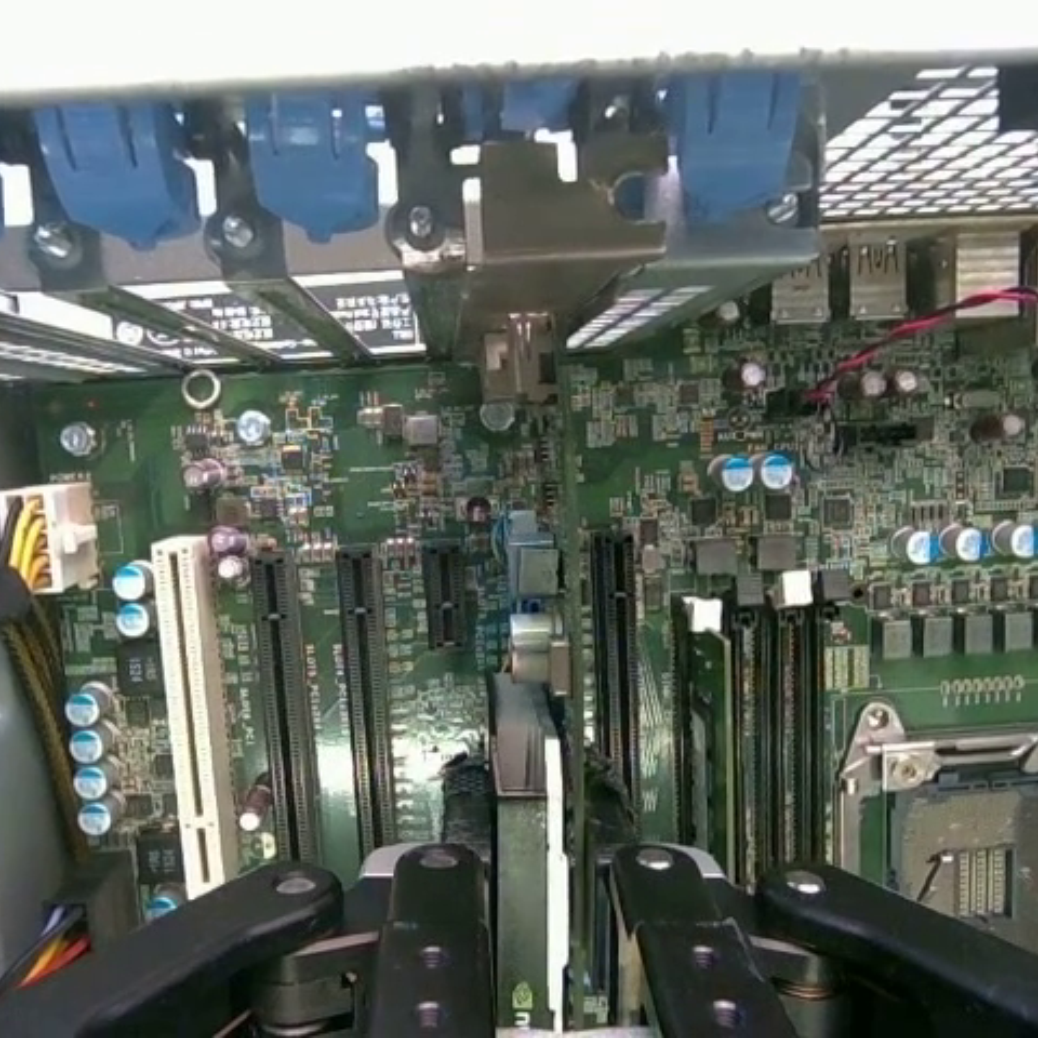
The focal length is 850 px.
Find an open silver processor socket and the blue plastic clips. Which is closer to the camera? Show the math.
Open silver processor socket: pixel (974, 814), depth ≈ 21.9 cm
Blue plastic clips: pixel (122, 165), depth ≈ 8.0 cm
Depths: 8.0 < 21.9
Closer to the camera: blue plastic clips
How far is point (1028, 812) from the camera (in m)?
0.22
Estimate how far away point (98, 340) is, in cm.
14.3
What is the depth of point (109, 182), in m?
0.08
